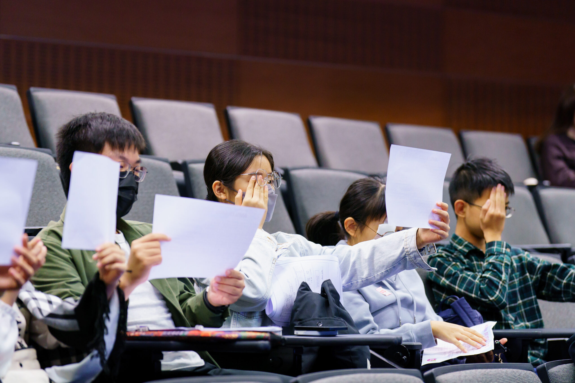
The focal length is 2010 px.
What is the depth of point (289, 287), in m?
5.47
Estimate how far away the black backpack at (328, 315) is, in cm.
523.4
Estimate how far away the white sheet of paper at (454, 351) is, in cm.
555.3
